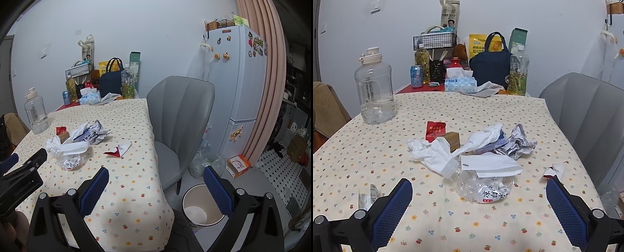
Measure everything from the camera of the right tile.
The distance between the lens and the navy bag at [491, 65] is 763 millimetres.
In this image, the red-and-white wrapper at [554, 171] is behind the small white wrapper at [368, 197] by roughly 54 millimetres.
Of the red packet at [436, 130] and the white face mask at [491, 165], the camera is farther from the red packet.
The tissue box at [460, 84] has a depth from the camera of 695 millimetres.
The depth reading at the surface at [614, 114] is 462 millimetres.
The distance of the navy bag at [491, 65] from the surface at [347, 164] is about 713 millimetres.
